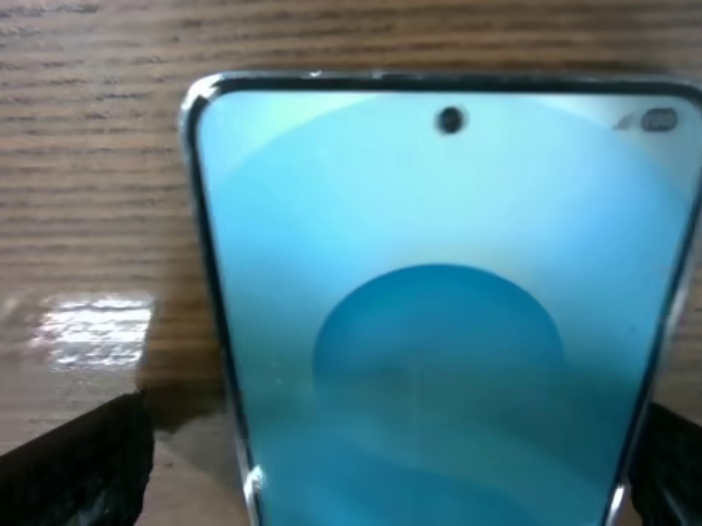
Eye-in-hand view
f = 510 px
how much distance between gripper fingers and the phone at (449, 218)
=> Around 4.4 centimeters, I'd say.
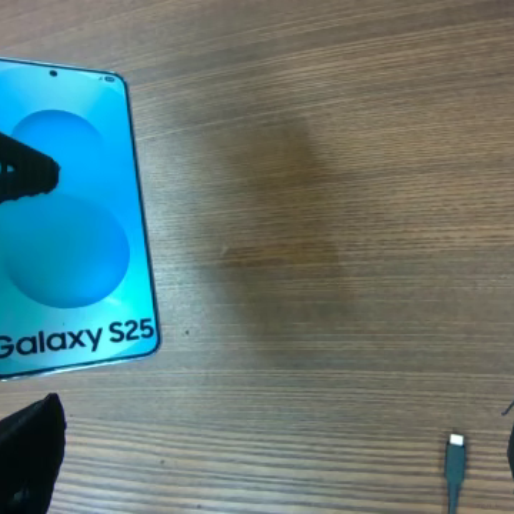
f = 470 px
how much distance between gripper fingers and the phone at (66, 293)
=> Around 13.9 centimeters, I'd say.
